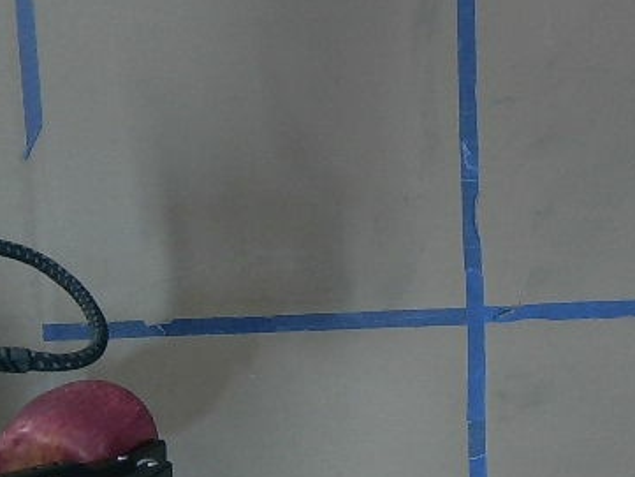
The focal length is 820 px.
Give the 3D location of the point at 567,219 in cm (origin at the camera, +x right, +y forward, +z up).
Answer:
(14.0, 45.4, 1.1)

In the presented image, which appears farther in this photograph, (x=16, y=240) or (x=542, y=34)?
(x=16, y=240)

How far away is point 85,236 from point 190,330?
0.261ft

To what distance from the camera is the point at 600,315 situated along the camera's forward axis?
456 millimetres

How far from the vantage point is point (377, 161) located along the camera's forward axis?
460mm

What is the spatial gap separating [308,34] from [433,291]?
15.8 centimetres

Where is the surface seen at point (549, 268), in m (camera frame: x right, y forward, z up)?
(0.131, 0.457, -0.017)

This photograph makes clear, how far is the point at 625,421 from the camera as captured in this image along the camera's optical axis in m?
0.459

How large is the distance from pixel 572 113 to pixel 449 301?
124mm

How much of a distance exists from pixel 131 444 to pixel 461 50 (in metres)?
0.269

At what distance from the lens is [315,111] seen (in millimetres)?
460

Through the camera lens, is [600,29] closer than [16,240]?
Yes

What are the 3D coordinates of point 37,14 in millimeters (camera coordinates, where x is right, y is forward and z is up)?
(-153, 468, 122)

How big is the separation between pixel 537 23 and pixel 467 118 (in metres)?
0.063

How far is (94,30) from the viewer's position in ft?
1.529

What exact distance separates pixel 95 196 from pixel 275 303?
118mm

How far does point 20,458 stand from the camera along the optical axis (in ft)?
1.177

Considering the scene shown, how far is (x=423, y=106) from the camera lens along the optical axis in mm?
456

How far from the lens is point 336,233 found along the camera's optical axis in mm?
464

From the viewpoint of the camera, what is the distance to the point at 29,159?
474 mm
